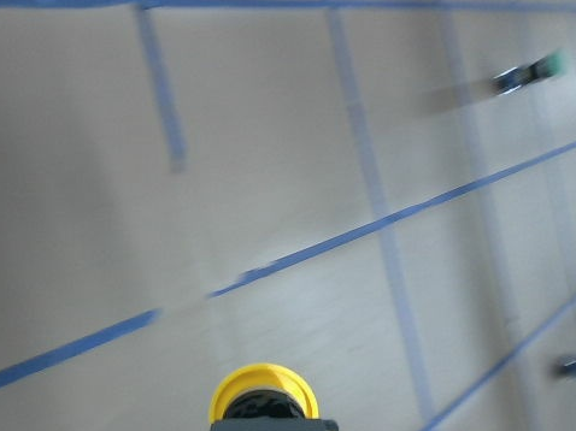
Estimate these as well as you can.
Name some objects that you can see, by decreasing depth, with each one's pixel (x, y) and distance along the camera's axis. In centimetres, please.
- small black object: [552, 65], 77.6 cm
- blue tape: [164, 95], 45.5 cm

